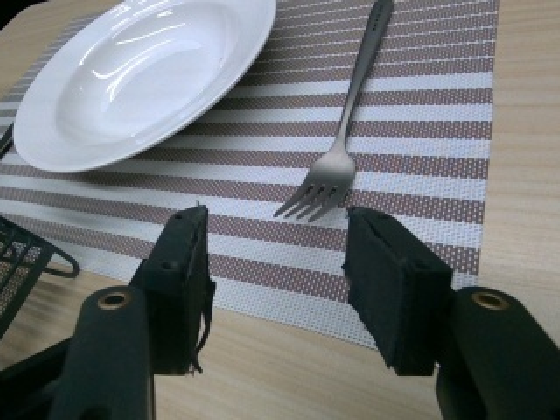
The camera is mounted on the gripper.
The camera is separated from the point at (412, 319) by 7.3 centimeters.
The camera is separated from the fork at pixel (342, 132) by 20.5 centimeters.
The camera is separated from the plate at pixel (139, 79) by 29.7 centimeters.
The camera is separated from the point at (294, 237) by 18.3 centimeters.
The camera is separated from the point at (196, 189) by 21.9 centimeters.
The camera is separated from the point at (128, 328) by 6.0 centimeters.
